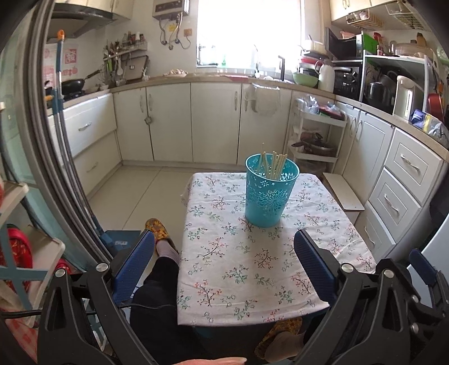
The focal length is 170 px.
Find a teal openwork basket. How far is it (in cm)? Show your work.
Location: (267, 196)
Endpoints: (246, 188), (289, 196)
Apparent size = √((289 - 246)² + (196 - 188)²) = 44 px
Physical size ≈ 10.3 cm
Distance = focal length × physical size / apparent size = 170 × 10.3 / 44 = 39.8 cm
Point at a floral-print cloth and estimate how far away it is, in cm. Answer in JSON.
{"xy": [242, 273], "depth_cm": 32.4}
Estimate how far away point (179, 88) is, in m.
1.110
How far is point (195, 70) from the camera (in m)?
1.472
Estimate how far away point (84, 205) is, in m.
0.511
